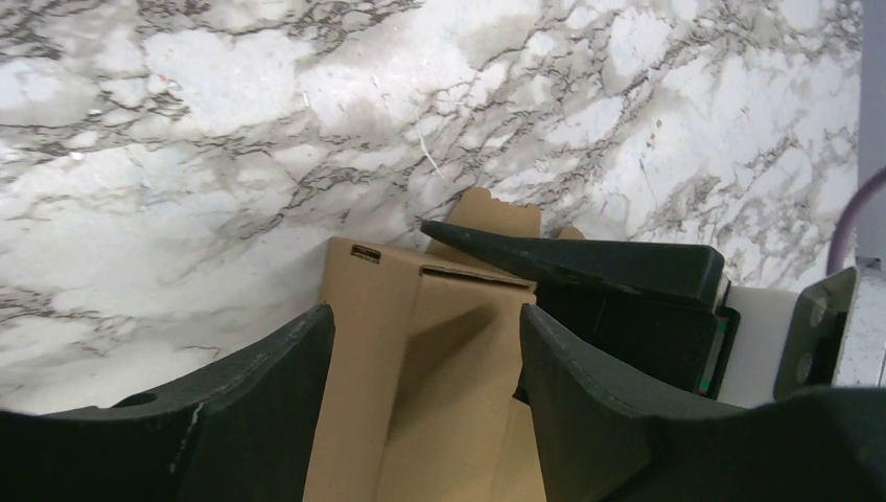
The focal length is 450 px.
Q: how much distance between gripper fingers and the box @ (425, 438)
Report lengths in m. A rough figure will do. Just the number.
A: 0.04
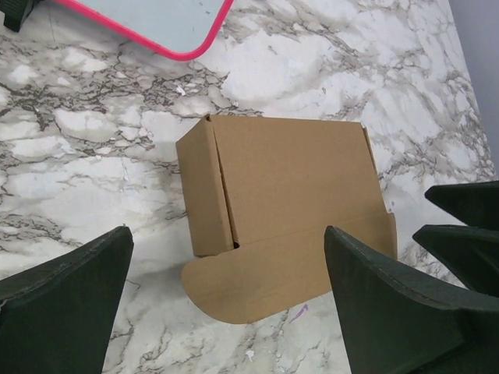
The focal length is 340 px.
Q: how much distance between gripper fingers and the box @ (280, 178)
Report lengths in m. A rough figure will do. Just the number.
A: 0.11
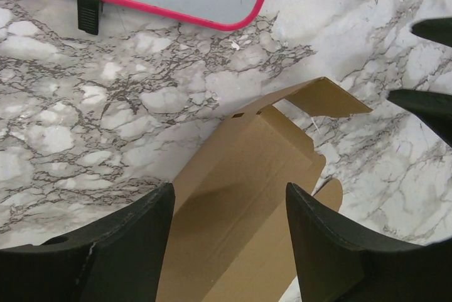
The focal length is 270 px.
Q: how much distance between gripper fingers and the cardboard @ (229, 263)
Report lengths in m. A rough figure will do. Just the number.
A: 0.06
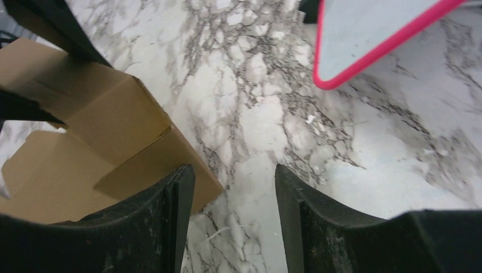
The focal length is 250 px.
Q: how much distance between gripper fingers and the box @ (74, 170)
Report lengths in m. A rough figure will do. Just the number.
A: 0.21
